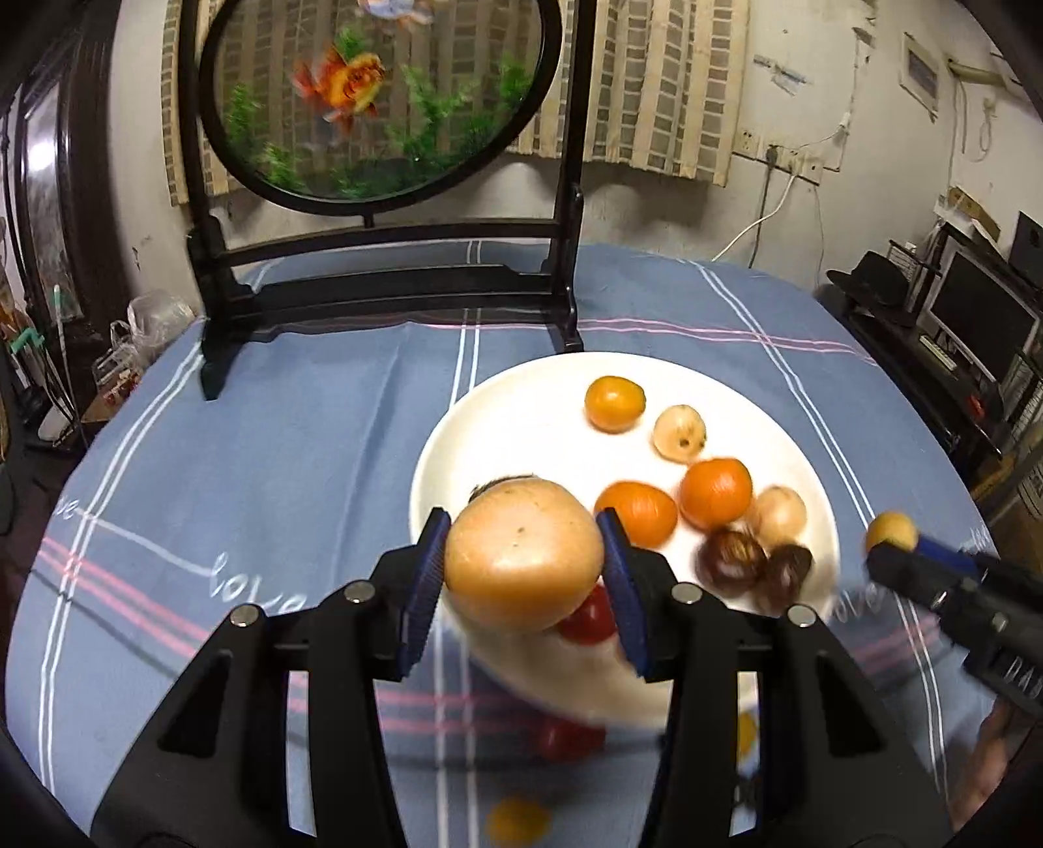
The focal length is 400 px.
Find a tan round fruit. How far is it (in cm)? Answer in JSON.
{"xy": [525, 561], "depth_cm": 9.3}
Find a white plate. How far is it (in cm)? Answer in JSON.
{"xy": [521, 418], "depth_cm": 27.2}
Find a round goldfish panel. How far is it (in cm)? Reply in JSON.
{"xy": [371, 98], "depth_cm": 22.3}
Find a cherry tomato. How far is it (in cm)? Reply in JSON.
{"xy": [590, 618], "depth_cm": 15.7}
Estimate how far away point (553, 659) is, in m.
0.158
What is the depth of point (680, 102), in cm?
60.8
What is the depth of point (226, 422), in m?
0.263
